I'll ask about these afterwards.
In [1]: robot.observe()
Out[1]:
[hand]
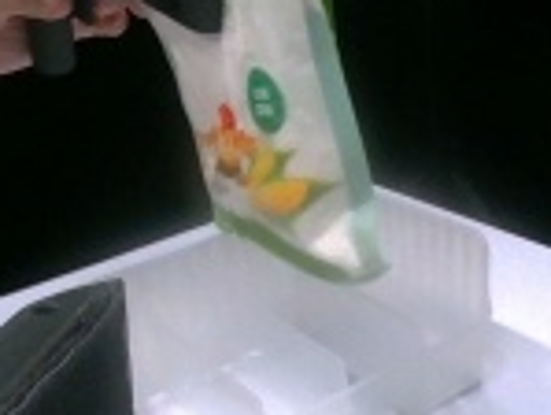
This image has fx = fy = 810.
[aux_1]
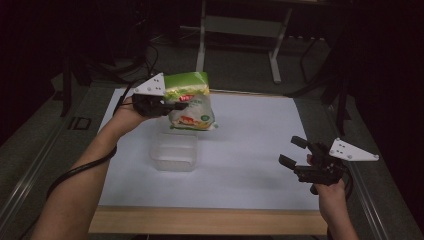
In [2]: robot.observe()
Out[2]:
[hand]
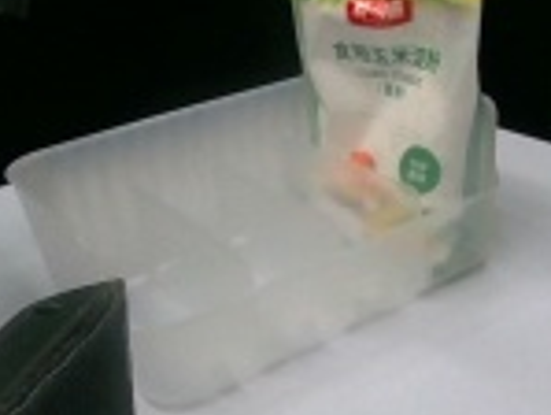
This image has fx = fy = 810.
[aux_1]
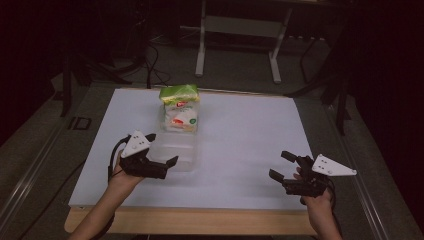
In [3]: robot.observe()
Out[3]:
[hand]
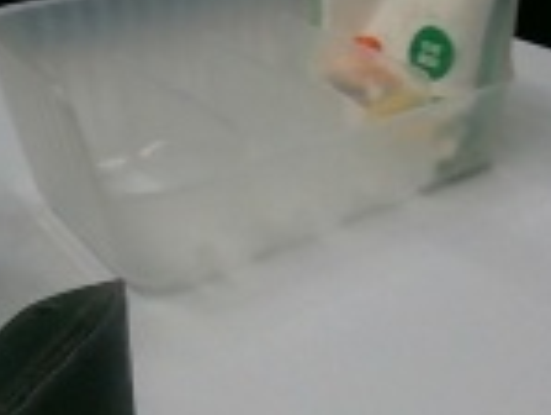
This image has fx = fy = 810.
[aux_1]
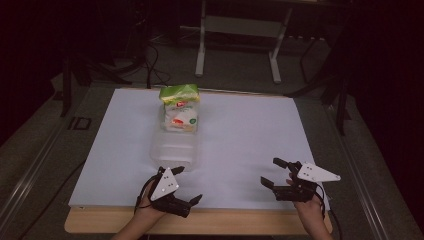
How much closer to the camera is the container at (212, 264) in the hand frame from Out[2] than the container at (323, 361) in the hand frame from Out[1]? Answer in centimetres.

12.0 cm

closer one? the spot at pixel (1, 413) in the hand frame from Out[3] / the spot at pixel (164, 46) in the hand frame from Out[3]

The spot at pixel (1, 413) in the hand frame from Out[3]

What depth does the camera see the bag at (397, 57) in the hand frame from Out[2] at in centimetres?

Approximately 42.5 cm

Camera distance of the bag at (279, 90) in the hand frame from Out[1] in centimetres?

Approximately 30.8 cm

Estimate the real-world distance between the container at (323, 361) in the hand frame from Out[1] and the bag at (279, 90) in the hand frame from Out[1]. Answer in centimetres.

Approximately 26.0 cm

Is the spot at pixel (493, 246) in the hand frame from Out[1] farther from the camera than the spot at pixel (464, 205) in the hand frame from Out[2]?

Yes

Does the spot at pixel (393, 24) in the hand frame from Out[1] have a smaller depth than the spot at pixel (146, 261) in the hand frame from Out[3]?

No

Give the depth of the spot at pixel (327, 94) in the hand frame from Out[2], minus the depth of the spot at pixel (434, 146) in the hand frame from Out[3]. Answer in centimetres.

8.2 cm

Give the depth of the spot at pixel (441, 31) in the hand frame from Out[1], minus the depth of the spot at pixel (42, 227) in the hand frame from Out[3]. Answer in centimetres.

124.9 cm

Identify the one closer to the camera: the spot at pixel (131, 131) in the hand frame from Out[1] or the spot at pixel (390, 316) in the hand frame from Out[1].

The spot at pixel (390, 316) in the hand frame from Out[1]

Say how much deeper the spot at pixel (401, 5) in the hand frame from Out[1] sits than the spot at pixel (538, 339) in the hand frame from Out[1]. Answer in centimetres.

Approximately 117.0 cm

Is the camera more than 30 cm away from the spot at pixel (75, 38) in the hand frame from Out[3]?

Yes

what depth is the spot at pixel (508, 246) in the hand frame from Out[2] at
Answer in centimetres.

Approximately 47.5 cm

